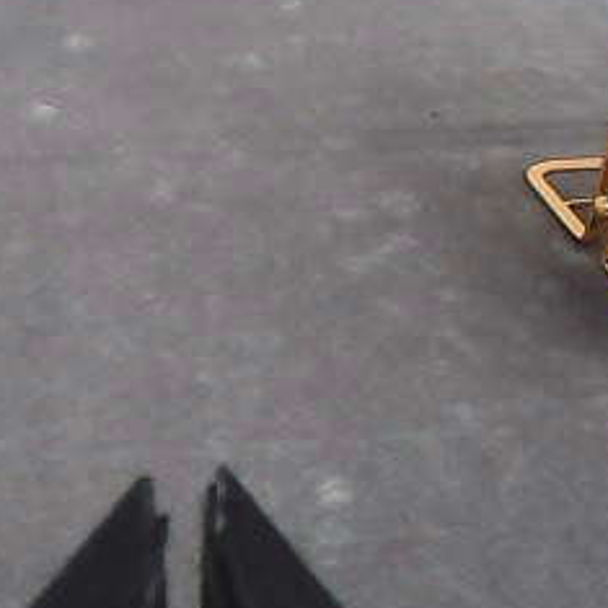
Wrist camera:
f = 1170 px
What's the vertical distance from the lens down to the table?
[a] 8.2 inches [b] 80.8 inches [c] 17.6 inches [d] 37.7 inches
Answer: [a]
